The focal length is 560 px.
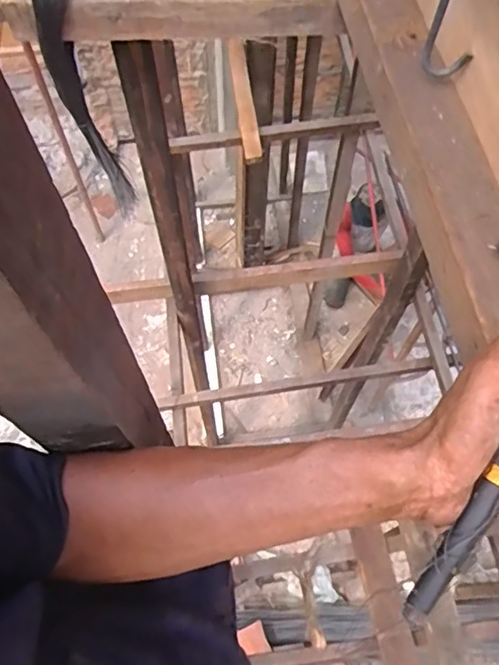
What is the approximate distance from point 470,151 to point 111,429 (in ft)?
1.40

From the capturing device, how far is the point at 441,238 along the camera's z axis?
0.51m

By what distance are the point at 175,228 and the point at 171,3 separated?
545 millimetres

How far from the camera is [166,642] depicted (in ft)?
1.25

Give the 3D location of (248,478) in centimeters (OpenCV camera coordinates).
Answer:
(0.0, 8.7, 33.9)

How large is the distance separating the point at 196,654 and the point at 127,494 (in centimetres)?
16.0

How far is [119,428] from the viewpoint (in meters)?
0.34

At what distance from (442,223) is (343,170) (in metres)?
1.75

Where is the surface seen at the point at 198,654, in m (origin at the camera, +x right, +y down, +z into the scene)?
(-0.037, 0.235, 0.423)

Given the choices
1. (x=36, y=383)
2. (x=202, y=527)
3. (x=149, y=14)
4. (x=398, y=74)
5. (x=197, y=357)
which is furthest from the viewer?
(x=197, y=357)

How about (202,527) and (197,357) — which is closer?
(202,527)

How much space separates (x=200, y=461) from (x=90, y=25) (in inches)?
25.52

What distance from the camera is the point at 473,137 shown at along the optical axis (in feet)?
1.79

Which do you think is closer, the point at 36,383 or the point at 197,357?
the point at 36,383

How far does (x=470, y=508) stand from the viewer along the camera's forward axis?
1.111 ft

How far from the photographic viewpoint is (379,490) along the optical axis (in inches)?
12.81

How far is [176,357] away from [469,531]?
1324mm

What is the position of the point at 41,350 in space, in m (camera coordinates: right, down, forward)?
(-0.084, 0.007, 0.231)

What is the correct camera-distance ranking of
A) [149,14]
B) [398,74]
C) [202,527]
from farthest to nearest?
1. [149,14]
2. [398,74]
3. [202,527]

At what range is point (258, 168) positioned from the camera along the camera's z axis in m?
2.64

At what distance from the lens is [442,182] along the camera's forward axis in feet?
1.69

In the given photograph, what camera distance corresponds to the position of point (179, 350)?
163.4 cm

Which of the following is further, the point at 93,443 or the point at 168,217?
the point at 168,217
